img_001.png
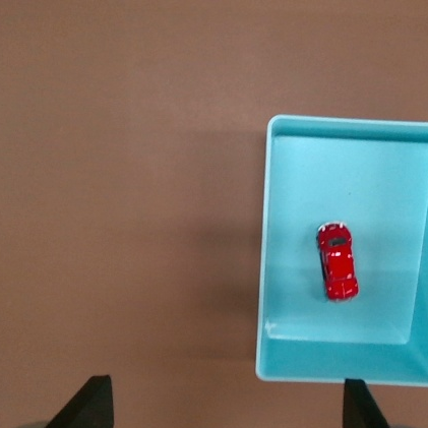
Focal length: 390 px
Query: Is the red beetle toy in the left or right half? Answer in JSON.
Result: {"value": "right"}
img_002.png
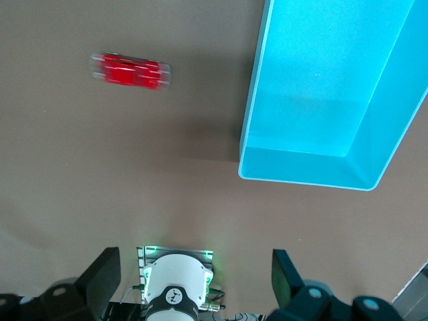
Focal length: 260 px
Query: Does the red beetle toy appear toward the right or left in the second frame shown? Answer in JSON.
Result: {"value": "left"}
